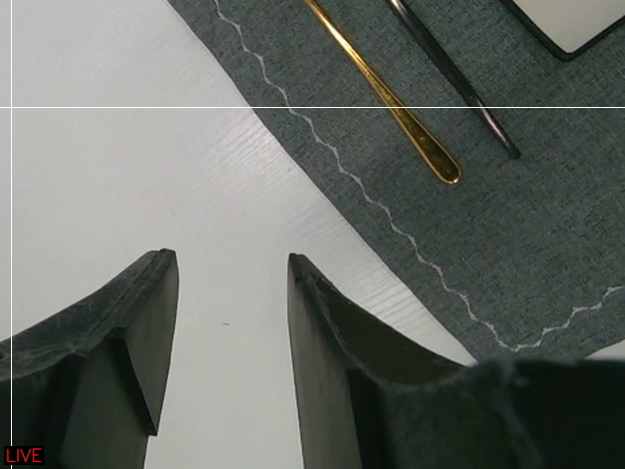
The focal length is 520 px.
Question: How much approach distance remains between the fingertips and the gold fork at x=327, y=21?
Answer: 6.8 inches

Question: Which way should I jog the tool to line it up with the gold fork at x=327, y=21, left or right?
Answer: right

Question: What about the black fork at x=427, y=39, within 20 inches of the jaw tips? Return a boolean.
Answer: true

